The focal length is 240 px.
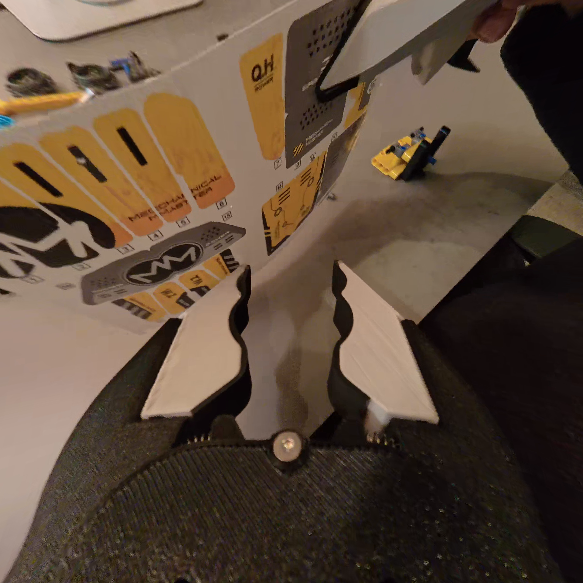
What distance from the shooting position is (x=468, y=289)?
0.700 ft

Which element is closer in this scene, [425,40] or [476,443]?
[476,443]

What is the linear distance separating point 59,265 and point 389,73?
424 millimetres

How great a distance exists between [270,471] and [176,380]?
1.48 inches

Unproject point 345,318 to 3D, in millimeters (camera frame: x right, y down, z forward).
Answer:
(22, 11, 97)

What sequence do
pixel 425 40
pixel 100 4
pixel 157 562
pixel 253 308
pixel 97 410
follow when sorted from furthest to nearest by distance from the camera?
1. pixel 100 4
2. pixel 253 308
3. pixel 425 40
4. pixel 97 410
5. pixel 157 562

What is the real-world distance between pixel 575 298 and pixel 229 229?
0.22m

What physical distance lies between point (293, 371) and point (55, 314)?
16.6 centimetres

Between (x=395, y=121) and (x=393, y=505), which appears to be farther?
(x=395, y=121)

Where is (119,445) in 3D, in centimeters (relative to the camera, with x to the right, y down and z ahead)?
(-3.9, 3.5, 5.6)

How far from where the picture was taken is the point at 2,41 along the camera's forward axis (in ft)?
0.90

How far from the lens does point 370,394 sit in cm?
6.6

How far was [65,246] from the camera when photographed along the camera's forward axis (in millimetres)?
70

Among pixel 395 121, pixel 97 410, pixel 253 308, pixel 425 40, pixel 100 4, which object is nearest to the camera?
pixel 97 410

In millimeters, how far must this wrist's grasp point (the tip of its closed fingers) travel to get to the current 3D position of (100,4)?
461

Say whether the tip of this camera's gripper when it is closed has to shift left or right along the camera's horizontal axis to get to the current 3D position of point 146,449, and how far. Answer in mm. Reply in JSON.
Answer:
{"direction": "left", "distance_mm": 33}

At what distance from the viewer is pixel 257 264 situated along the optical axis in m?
0.15

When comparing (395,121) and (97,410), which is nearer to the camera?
(97,410)

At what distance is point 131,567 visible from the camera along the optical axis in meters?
0.04

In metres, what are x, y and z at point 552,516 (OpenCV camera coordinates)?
(0.109, 0.094, 0.102)

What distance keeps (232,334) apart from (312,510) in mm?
54

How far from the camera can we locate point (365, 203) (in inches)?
9.13

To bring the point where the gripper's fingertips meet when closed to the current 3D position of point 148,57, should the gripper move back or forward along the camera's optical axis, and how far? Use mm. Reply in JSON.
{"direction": "forward", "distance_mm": 136}

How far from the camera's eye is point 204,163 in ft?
0.26

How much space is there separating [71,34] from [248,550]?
0.49m

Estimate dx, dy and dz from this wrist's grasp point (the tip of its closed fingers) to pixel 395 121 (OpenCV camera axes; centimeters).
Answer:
(12.1, -18.4, 13.2)

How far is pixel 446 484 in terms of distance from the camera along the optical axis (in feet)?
0.15
